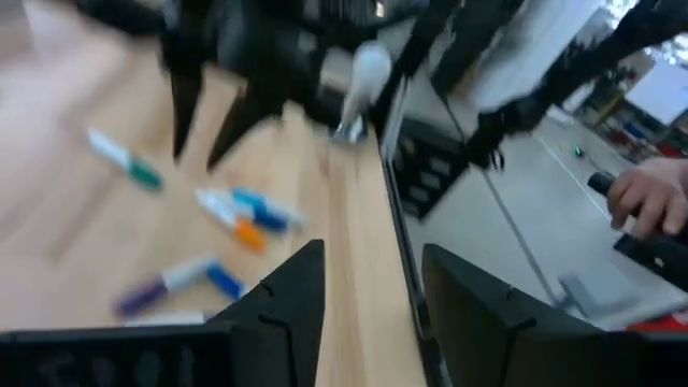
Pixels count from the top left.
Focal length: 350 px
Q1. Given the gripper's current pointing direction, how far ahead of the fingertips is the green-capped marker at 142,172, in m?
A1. Something like 0.240 m.

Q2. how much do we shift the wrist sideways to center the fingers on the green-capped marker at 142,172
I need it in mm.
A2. Roughly 218 mm left for the green-capped marker at 142,172.

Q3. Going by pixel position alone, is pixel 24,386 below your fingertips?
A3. Yes.

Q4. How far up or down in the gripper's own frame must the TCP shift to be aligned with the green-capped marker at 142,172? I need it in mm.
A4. The gripper's vertical error to the green-capped marker at 142,172, expressed in its own frame, is 41 mm down.

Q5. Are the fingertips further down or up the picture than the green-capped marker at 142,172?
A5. The fingertips are further down in the picture.

